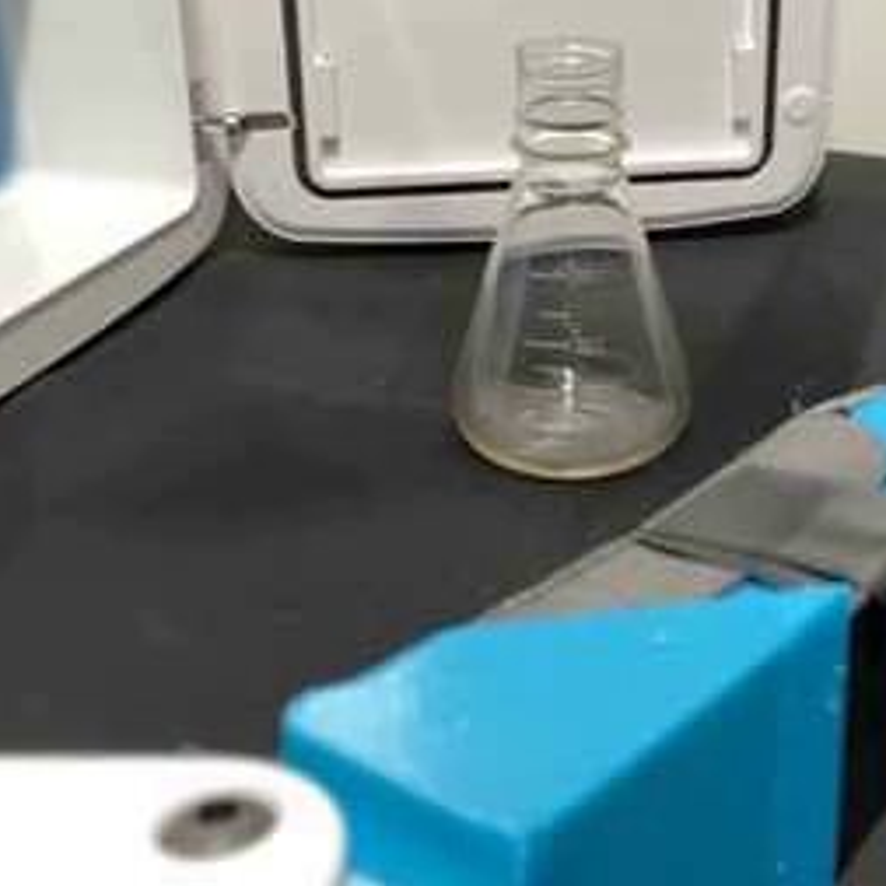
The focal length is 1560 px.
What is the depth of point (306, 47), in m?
0.666
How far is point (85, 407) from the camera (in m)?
0.547
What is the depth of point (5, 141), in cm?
67.2
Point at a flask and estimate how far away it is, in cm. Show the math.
Position in the image: (569, 376)
Edges: (572, 40), (572, 478)
Size in the image = 478 - 40 = 438 px
Actual size ~ 14.0 cm
Distance from the camera = focal length * actual size / size in the image = 1560 * 14.0 / 438 = 49.9 cm
